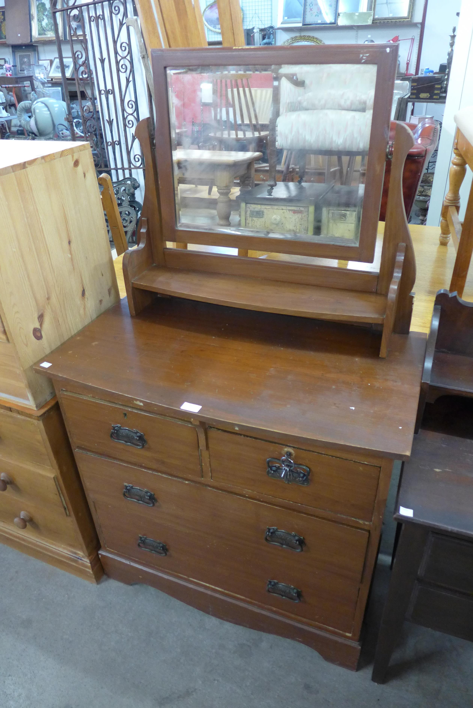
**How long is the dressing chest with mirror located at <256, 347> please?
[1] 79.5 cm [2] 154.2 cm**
2

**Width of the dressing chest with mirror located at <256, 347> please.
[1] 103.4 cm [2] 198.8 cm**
1

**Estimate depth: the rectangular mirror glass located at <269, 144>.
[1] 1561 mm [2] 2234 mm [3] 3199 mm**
1

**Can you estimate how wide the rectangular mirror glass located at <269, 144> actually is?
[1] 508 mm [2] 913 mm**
1

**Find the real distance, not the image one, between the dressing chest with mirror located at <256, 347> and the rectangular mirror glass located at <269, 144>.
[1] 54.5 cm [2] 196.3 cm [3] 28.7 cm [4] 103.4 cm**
1

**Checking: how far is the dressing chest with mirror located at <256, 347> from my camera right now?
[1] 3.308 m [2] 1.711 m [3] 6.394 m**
2

